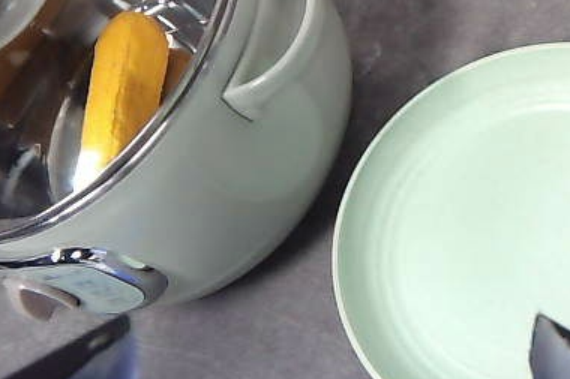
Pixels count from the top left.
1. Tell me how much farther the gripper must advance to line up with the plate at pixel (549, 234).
Still 188mm.
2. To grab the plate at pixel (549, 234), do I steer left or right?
Right for the plate at pixel (549, 234).
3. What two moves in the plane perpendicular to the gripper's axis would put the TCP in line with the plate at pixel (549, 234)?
Go 106mm right and 63mm down.
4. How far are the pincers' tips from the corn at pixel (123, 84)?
Something like 310mm.
